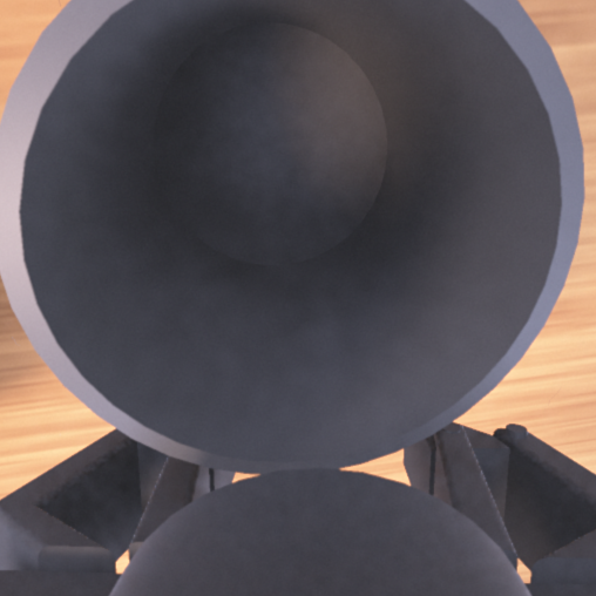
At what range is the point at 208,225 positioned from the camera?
0.445 ft

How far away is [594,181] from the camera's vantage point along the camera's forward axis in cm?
14.6

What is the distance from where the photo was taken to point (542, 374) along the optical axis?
183 millimetres

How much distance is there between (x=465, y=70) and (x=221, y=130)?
77 mm

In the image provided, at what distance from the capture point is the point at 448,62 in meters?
0.065

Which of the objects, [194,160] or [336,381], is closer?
[336,381]

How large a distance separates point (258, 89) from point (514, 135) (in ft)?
0.260

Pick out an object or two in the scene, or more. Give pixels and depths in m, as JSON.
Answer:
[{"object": "mug", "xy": [286, 207], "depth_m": 0.135}]

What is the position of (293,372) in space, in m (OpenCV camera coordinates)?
(-0.001, 0.016, 0.093)

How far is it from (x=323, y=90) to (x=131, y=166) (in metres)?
0.056

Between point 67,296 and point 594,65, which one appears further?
point 594,65

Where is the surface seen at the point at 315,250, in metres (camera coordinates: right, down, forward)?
(0.006, -0.015, 0.143)

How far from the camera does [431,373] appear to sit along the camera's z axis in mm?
78

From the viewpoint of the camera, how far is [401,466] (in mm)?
200

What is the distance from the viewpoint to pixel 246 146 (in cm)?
12.6

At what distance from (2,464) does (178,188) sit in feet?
0.440

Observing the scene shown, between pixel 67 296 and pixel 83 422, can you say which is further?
pixel 83 422

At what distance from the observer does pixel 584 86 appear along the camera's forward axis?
13.1 centimetres
